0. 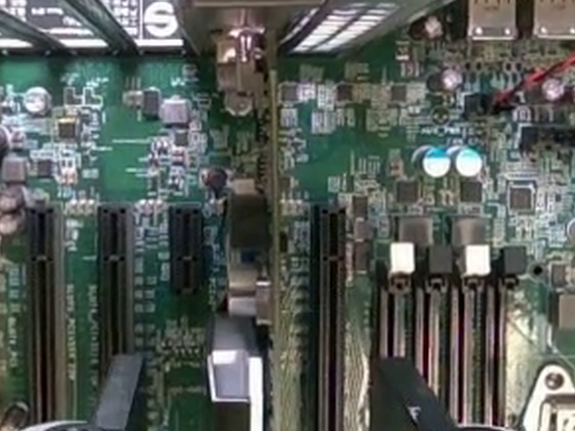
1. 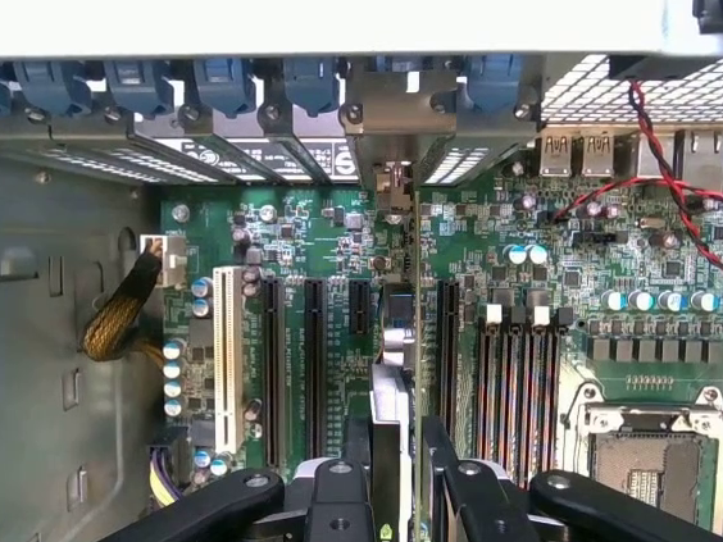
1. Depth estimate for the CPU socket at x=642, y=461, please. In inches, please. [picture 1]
9.2 inches
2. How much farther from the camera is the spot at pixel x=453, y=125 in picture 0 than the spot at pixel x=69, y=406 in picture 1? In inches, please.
1.9 inches
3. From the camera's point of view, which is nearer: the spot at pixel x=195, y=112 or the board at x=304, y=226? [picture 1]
The spot at pixel x=195, y=112
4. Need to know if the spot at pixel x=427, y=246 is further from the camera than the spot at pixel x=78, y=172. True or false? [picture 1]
True
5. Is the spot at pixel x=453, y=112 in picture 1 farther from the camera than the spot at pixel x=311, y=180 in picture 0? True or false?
False
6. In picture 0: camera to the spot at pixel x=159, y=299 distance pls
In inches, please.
8.9 inches
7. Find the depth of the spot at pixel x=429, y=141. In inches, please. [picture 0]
9.1 inches
